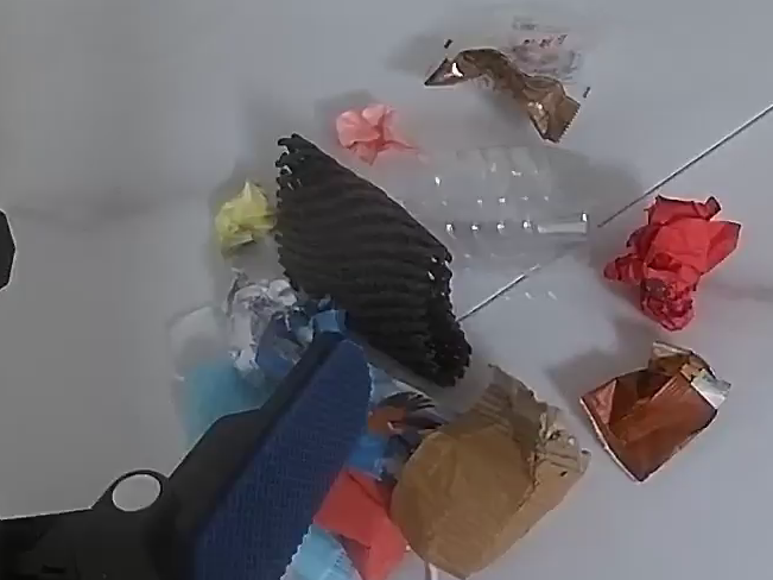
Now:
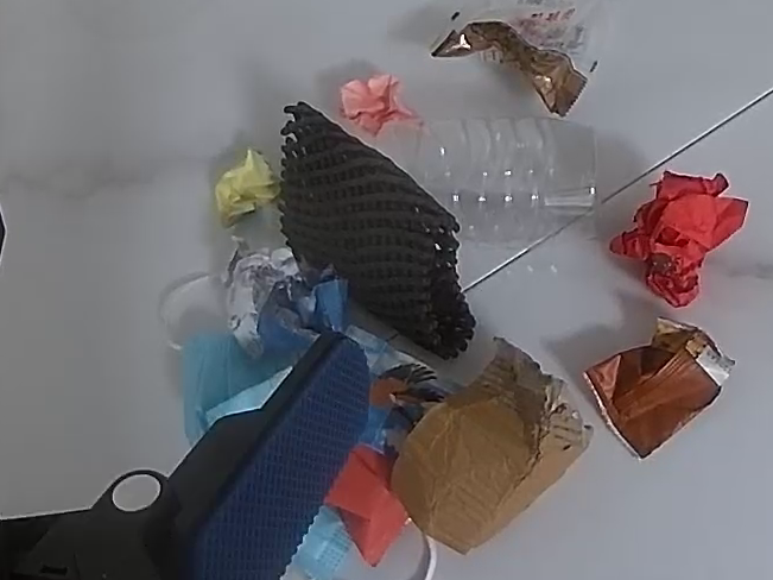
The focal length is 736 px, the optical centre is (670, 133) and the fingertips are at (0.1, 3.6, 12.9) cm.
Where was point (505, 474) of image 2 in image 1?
[503, 500]
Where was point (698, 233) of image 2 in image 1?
[693, 257]
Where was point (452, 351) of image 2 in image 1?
[450, 379]
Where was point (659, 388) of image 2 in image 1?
[656, 411]
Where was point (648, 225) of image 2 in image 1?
[641, 250]
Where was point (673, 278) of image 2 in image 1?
[668, 303]
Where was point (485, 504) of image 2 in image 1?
[484, 531]
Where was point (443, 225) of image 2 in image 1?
[435, 255]
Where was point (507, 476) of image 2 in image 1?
[505, 502]
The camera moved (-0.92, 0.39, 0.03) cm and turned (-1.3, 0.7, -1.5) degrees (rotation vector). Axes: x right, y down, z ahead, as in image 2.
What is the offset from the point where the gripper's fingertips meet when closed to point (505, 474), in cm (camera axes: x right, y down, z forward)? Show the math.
In image 1: (503, 500)
Lens distortion: too large to triangulate
Depth ≈ 27.9 cm
Right of the camera ≈ -6.9 cm
Down from the camera ≈ 14.2 cm
From the fingertips = (right, down, depth) - fingertips = (-6.9, 14.2, 27.9) - (0.1, 3.6, 12.9) = (-7.0, 10.6, 15.0) cm
Between the fingers? no
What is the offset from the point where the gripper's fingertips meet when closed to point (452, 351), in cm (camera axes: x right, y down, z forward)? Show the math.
In image 1: (450, 379)
Lens distortion: too large to triangulate
Depth ≈ 35.1 cm
Right of the camera ≈ -11.0 cm
Down from the camera ≈ 11.0 cm
From the fingertips = (right, down, depth) - fingertips = (-11.0, 11.0, 35.1) - (0.1, 3.6, 12.9) = (-11.1, 7.4, 22.2) cm
Between the fingers? no
